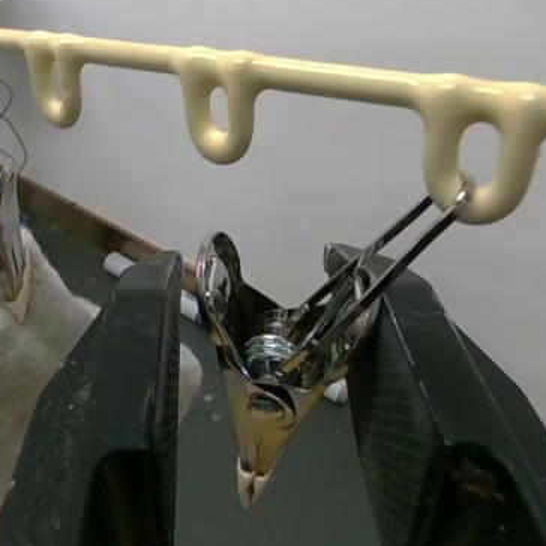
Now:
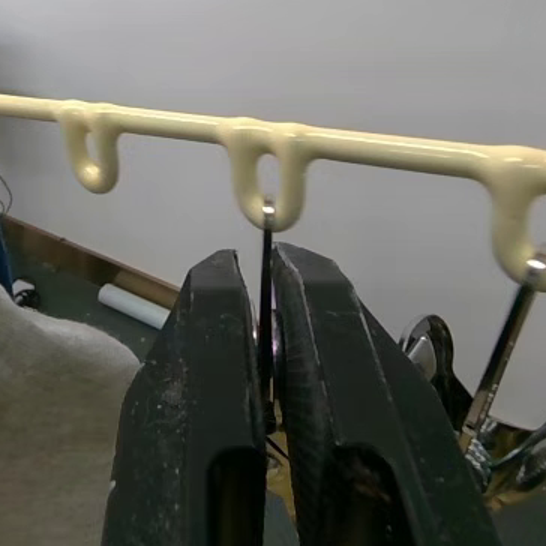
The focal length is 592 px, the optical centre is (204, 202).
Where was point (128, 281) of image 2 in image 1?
[134, 251]
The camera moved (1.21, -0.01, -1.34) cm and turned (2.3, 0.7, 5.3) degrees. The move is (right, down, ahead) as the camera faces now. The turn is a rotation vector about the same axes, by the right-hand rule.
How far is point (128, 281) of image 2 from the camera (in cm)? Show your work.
In image 1: (134, 251)
Lens distortion: small
Without the rotation = (134, 251) rotated by (-2.3, -0.7, -5.3) degrees = (132, 282)
Disparity in x = 132 - 128 = 4 px, too small to triangulate
Estimated depth ≈ 126.5 cm
